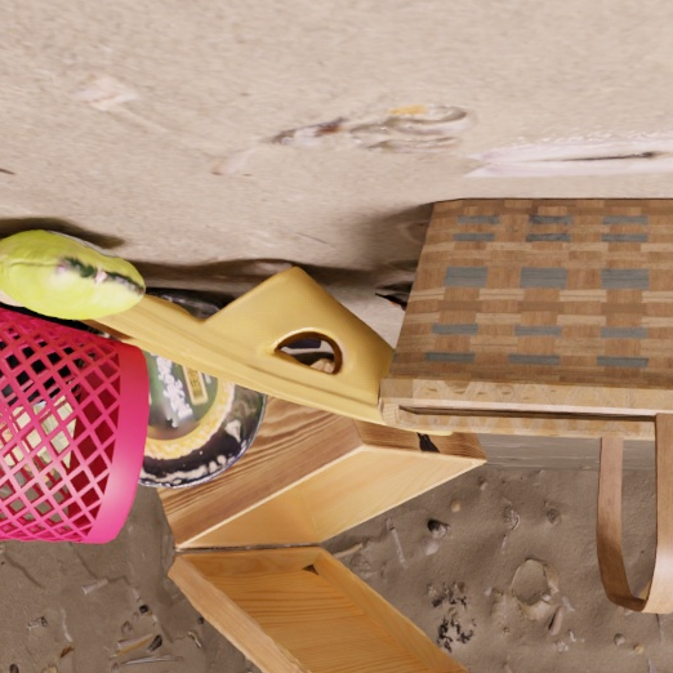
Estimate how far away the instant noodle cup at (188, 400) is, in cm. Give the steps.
Endpoints: (189, 289), (183, 488)
Physical size ≈ 14.6 cm
Size in the image = √((189 - 183)² + (488 - 289)²) = 199 px
Focal length ≈ 1180 px
Depth = focal length × physical size / size in the image = 1180 × 14.6 / 199 = 86.6 cm
